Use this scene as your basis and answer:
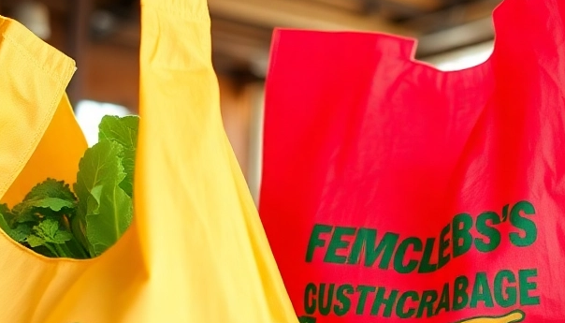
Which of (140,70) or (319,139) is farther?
(319,139)

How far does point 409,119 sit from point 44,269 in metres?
0.38

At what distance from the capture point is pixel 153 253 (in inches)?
23.8

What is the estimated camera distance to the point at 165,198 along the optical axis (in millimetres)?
626

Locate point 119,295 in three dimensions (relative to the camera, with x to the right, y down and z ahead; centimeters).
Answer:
(-11, 9, 61)

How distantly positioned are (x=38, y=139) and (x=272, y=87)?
0.89 ft

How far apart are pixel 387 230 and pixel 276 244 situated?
4.5 inches

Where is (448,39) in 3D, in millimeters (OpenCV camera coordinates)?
(1087, -800, 5873)

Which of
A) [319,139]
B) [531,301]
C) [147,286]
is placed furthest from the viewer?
[319,139]

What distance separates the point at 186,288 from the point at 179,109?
0.13 meters

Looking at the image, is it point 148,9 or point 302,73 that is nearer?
point 148,9

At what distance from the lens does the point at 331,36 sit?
93cm

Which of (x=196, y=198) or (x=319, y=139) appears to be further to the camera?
(x=319, y=139)

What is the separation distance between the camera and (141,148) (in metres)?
0.64

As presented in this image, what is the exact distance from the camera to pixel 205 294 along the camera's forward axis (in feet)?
2.01

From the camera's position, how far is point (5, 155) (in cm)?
74

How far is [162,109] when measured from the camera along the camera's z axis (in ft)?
2.15

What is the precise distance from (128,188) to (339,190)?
199mm

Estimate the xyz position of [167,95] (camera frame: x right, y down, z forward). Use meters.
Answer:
(-0.08, -0.05, 0.66)

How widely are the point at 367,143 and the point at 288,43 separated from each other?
0.49ft

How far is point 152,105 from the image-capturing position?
650 mm

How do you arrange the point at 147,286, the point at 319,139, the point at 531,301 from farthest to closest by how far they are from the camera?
the point at 319,139 → the point at 531,301 → the point at 147,286

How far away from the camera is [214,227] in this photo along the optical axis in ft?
2.08
